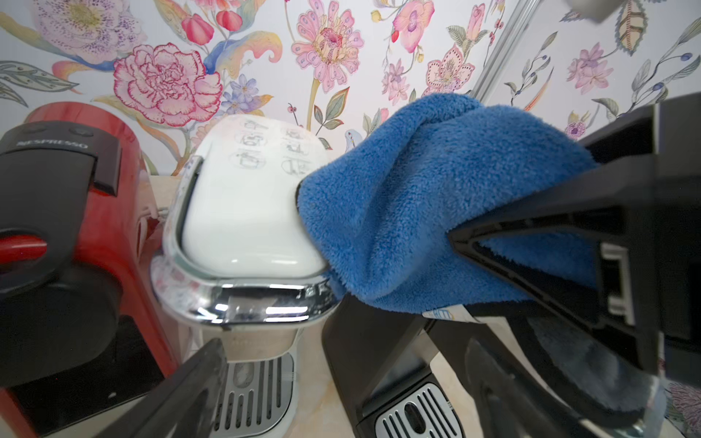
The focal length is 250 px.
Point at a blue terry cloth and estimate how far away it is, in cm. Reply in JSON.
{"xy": [454, 158], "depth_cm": 10.4}
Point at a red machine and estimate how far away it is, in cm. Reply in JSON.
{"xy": [76, 193], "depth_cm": 14.7}
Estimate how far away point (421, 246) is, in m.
0.12
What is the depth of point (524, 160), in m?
0.09
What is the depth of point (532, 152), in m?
0.09
